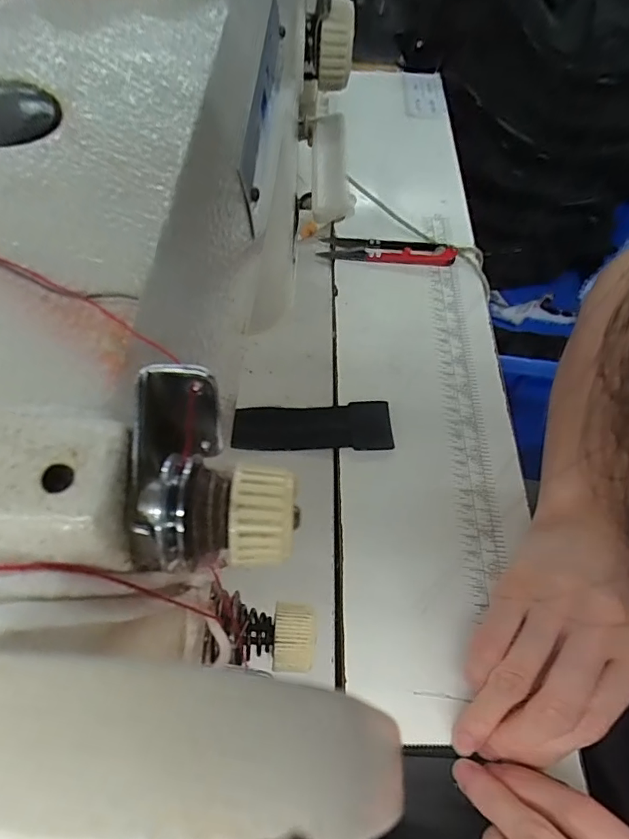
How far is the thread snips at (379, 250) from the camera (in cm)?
39.2
